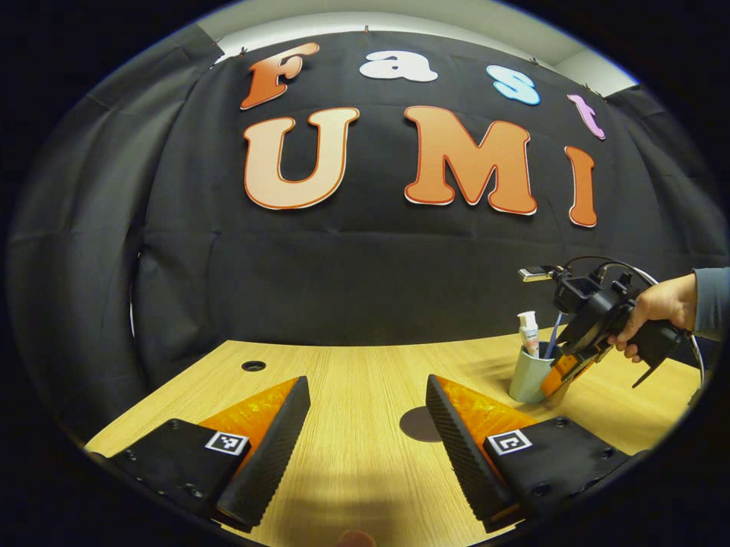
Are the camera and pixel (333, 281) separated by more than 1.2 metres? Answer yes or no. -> No
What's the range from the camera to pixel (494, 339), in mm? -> 649
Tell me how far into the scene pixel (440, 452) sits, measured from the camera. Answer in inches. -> 9.2
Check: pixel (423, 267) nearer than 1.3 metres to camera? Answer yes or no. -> Yes
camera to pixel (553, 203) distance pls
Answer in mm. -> 576
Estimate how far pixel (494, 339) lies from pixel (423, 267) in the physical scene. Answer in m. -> 0.359
